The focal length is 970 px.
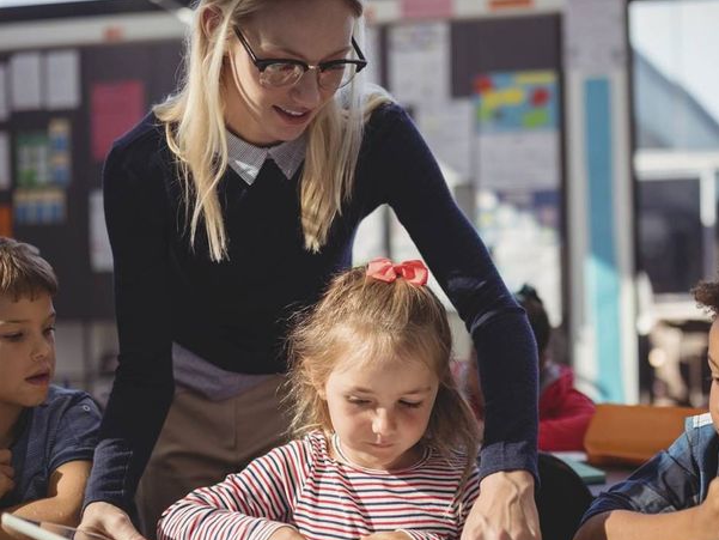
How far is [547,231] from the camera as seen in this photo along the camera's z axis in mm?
4139

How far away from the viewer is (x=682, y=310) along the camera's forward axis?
14.4 feet

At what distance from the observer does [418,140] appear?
135 centimetres

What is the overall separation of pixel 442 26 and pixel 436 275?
314 cm

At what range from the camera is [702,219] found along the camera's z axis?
4.65m

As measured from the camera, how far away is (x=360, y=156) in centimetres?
134

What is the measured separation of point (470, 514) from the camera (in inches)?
41.2

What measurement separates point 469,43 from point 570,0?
46 centimetres

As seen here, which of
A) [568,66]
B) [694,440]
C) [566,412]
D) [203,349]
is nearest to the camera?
[694,440]

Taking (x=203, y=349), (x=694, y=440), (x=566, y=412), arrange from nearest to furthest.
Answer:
(x=694, y=440) < (x=203, y=349) < (x=566, y=412)

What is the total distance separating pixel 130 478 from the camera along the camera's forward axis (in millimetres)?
1199

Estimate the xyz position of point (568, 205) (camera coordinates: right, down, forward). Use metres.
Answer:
(0.89, -0.28, 4.12)

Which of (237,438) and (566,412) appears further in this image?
(566,412)

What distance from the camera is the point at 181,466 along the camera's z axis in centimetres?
145

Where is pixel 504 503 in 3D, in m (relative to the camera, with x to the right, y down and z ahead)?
(0.16, 0.25, 1.05)

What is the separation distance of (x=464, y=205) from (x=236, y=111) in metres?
3.00

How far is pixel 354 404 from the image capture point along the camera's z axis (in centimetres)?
124

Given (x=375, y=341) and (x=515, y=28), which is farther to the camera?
(x=515, y=28)

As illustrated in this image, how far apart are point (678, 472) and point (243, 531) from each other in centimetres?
52

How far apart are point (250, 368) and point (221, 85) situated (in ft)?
1.36

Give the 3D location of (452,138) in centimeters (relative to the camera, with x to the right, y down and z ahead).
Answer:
(41, -58, 424)

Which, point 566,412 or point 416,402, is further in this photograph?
point 566,412

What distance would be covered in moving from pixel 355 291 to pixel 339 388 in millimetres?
137
